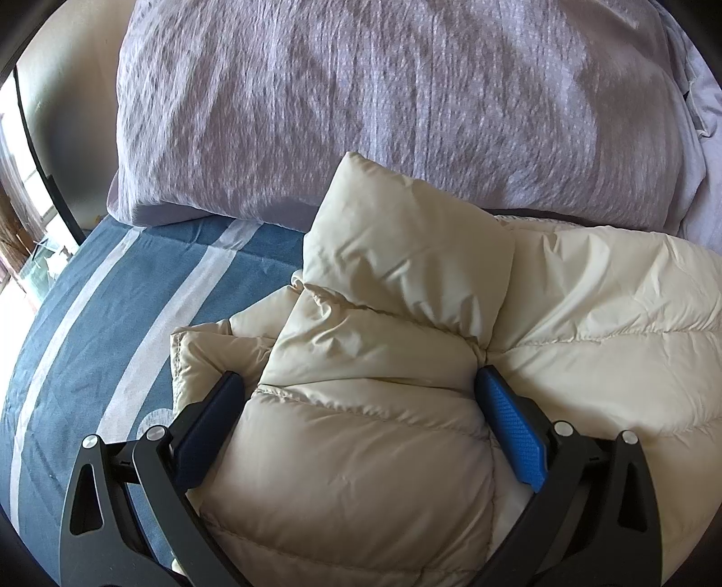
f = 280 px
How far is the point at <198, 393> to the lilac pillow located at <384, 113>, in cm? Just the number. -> 14.3
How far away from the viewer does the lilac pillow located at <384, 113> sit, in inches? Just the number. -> 4.3
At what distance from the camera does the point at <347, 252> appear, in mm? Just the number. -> 86
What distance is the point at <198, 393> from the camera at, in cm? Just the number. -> 8.4
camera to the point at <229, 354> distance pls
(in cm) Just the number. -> 10.0
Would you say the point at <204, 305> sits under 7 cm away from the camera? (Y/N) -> N
